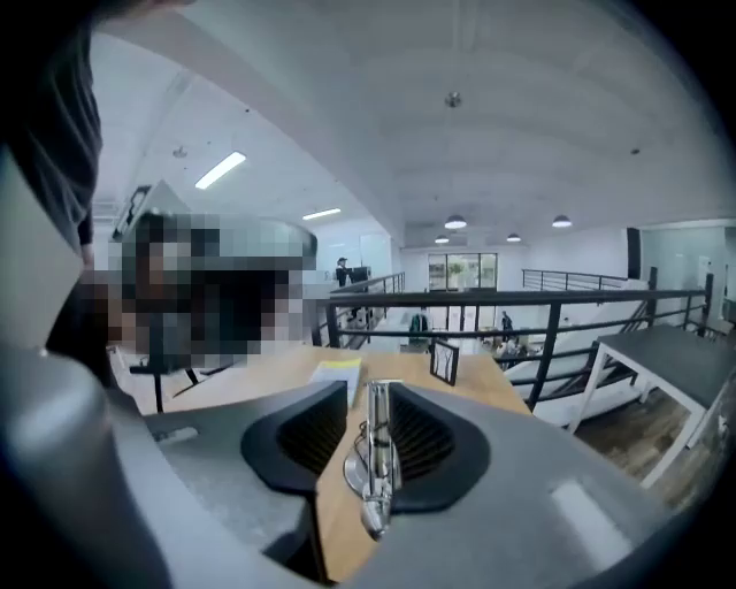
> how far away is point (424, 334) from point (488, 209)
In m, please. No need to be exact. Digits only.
6.34
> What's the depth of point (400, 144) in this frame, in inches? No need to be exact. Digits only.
102
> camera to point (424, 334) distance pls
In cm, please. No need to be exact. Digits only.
99
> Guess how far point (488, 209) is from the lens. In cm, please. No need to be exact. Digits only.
500
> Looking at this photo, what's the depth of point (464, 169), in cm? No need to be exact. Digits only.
321
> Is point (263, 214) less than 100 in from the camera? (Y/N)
N
